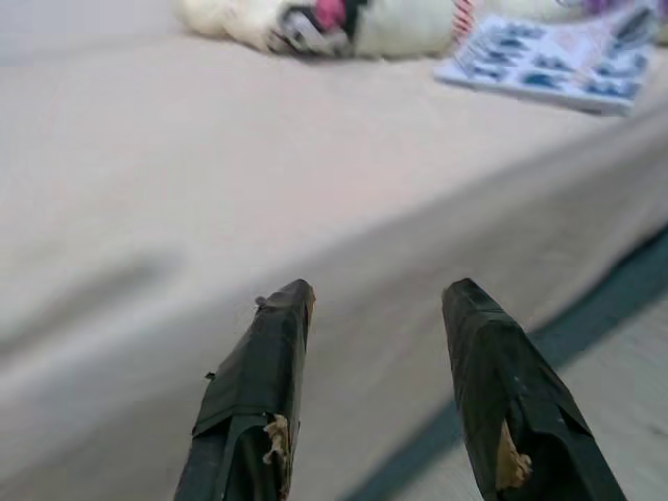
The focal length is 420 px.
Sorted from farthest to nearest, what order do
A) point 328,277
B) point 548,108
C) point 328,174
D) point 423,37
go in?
point 423,37 → point 548,108 → point 328,174 → point 328,277

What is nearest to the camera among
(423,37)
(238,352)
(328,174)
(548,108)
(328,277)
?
(238,352)

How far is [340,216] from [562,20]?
440 millimetres

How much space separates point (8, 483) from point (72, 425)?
0.036 m

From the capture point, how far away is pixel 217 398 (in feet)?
0.221

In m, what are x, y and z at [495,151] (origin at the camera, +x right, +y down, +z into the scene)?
(0.131, -0.076, 0.345)

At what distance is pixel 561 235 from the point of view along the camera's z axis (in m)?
0.381

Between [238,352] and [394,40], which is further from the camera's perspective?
[394,40]

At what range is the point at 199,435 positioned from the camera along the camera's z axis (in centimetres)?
6.3

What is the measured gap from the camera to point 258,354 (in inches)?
2.82

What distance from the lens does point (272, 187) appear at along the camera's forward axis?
0.316m

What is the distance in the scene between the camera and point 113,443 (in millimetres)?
218

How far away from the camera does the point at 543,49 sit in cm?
47.1

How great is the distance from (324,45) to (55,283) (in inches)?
18.26

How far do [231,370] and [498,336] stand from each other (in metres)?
0.048

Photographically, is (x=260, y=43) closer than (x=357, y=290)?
No

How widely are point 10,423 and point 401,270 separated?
22.6 centimetres

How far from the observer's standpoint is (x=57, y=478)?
210mm

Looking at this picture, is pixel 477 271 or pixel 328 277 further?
pixel 477 271

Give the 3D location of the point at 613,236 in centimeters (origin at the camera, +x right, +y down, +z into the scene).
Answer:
(28.7, -0.9, 43.5)

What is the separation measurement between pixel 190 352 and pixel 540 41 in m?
0.502

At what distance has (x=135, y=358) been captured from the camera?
211mm

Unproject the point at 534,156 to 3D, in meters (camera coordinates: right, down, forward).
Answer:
(0.163, -0.073, 0.345)
